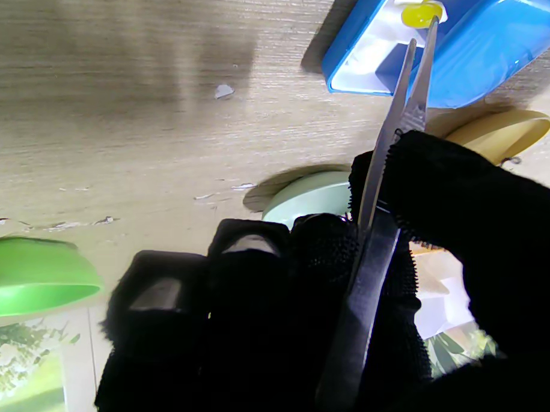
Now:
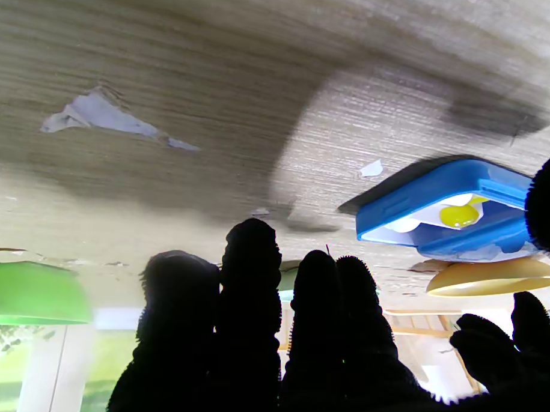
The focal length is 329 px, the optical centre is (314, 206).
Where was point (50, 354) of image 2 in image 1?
[82, 356]
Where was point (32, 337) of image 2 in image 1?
[59, 345]
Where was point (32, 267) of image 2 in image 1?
[24, 243]
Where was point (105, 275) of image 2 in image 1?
[102, 244]
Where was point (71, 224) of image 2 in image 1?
[37, 160]
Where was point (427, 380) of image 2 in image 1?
[447, 291]
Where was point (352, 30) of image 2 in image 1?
out of view
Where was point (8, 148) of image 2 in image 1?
out of view
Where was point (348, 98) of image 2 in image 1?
out of view
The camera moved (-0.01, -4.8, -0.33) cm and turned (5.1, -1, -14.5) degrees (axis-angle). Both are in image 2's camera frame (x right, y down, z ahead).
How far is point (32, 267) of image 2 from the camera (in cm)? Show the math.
In image 1: (24, 243)
Lens distortion: small
With the camera's turn undone = (24, 243) rotated by (-5.1, 1, 14.5) degrees = (29, 199)
Shift in y = 199 - 267 = -68 px
Pixels from centre = 199 - 206 = -7 px
Depth = (focal length · move down - pixels from centre · move ahead) / shift = (329 · (-4.8) - (-7) · (-0.33)) / (-68) = (-1579.2 - 2.31) / (-68) = -1581.51 / (-68) = 23.3 cm
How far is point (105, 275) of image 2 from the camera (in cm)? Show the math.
In image 1: (102, 244)
Lens distortion: small
With the camera's turn undone = (102, 244) rotated by (-5.1, 1, 14.5) degrees = (102, 219)
Shift in y = 219 - 275 = -56 px
Pixels from centre = 219 - 206 = 13 px
Depth = (focal length · move down - pixels from centre · move ahead) / shift = (329 · (-4.8) - 13 · (-0.33)) / (-56) = (-1579.2 - (-4.29)) / (-56) = -1574.91 / (-56) = 28.1 cm
